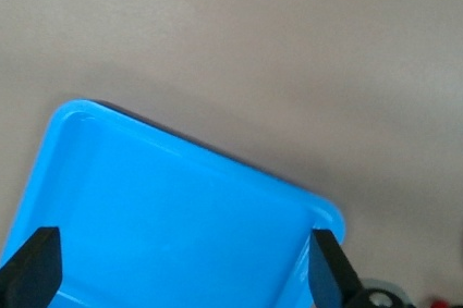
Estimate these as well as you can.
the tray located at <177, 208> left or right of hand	Left
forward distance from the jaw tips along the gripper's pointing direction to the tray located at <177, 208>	30.5 cm
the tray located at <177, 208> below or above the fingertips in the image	Above
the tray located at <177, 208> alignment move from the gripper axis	Left by 2.9 cm, down by 9.5 cm
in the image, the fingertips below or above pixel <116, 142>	Below
